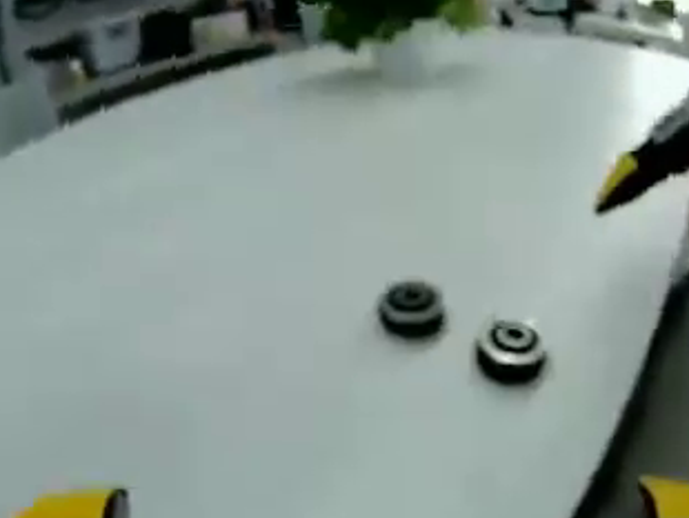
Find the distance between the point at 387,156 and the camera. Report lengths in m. The depth is 0.453 m.
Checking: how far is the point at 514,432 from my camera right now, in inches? 8.1 in.
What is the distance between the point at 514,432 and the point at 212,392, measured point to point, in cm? Close to 16.6 cm.
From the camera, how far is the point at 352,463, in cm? The camera is 20.9 cm from the point at 352,463.
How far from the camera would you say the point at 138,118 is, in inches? Close to 29.2 in.
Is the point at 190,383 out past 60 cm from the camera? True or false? false
